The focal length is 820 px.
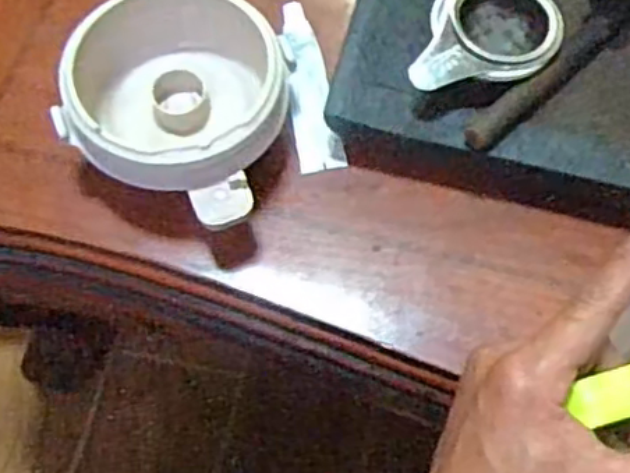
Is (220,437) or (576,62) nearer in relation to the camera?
(576,62)

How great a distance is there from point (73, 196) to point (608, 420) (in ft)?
1.096

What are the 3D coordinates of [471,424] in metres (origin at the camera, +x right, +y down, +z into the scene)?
(0.064, 0.075, 0.332)

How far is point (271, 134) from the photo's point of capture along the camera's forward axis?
1.519ft

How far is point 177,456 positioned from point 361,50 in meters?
0.543

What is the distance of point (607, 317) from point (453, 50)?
21.0cm

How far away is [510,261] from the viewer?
0.493 metres

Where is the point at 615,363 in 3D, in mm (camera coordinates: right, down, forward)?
(130, 54, 351)

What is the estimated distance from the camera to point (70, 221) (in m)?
0.499

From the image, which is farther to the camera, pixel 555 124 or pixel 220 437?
pixel 220 437

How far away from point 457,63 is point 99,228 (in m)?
0.235

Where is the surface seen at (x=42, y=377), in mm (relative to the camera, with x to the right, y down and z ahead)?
(-300, 154, 930)

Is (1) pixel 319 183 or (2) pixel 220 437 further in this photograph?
(2) pixel 220 437

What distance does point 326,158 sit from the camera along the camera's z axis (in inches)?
20.18

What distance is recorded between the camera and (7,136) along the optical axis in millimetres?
512

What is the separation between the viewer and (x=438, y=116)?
1.597ft

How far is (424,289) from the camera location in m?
0.485

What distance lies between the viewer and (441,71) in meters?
0.469

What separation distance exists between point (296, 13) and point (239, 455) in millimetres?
517

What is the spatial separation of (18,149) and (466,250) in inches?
11.12

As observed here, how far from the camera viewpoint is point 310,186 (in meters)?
0.508
